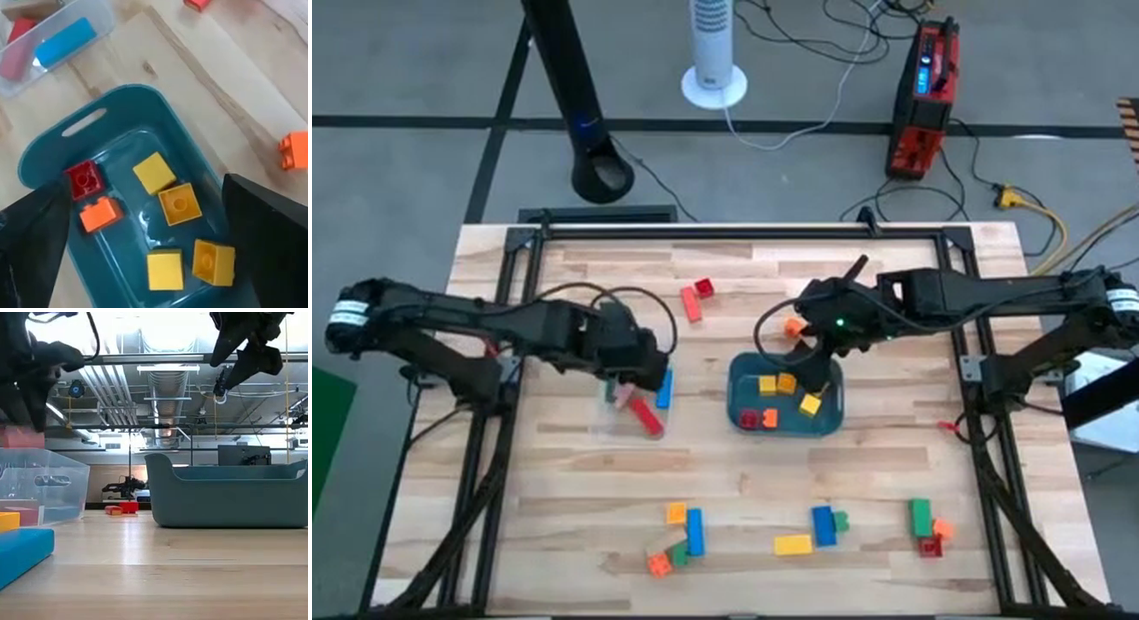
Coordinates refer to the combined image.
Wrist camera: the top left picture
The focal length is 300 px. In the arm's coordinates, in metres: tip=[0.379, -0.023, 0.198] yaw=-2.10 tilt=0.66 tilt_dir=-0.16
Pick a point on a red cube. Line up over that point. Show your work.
Red cube: at (82, 179)
Spot straight below the gripper: (189, 206)
Error right in the picture ≈ -0.106 m
Error up in the picture ≈ 0.027 m
Picture right, in the arm's axes = (cos(yaw), sin(yaw)) = (cos(-2.10), sin(-2.10)) = (-0.505, -0.863)
Picture up, in the arm's axes = (-sin(yaw), cos(yaw)) = (0.863, -0.505)
Move = error right × picture right + error up × picture up = -0.106 × (-0.505, -0.863) + 0.027 × (0.863, -0.505) = (0.077, 0.078) m
New position = tip + move = (0.379, -0.023) + (0.077, 0.078) = (0.456, 0.055) m
Distance to move = √(0.077² + 0.078²) = 0.110 m
Lined up already (within 0.02 m)? 0.110 ≥ 0.02, so no
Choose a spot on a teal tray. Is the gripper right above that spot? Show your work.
Teal tray: at (48, 162)
Spot straight below the gripper: (189, 206)
Error right in the picture ≈ -0.129 m
Error up in the picture ≈ 0.040 m
Picture right, in the arm's axes = (cos(yaw), sin(yaw)) = (cos(-2.10), sin(-2.10)) = (-0.505, -0.863)
Picture up, in the arm's axes = (-sin(yaw), cos(yaw)) = (0.863, -0.505)
Move = error right × picture right + error up × picture up = -0.129 × (-0.505, -0.863) + 0.040 × (0.863, -0.505) = (0.100, 0.091) m
New position = tip + move = (0.379, -0.023) + (0.100, 0.091) = (0.479, 0.068) m
Distance to move = √(0.100² + 0.091²) = 0.135 m
Lined up (within 0.02 m)? 0.135 ≥ 0.02, so no
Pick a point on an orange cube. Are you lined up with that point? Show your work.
Orange cube: at (101, 216)
Spot straight below the gripper: (189, 206)
Error right in the picture ≈ -0.081 m
Error up in the picture ≈ -0.009 m
Picture right, in the arm's axes = (cos(yaw), sin(yaw)) = (cos(-2.10), sin(-2.10)) = (-0.505, -0.863)
Picture up, in the arm's axes = (-sin(yaw), cos(yaw)) = (0.863, -0.505)
Move = error right × picture right + error up × picture up = -0.081 × (-0.505, -0.863) + (-0.009) × (0.863, -0.505) = (0.033, 0.074) m
New position = tip + move = (0.379, -0.023) + (0.033, 0.074) = (0.412, 0.051) m
Distance to move = √(0.033² + 0.074²) = 0.081 m
Lined up (within 0.02 m)? 0.081 ≥ 0.02, so no
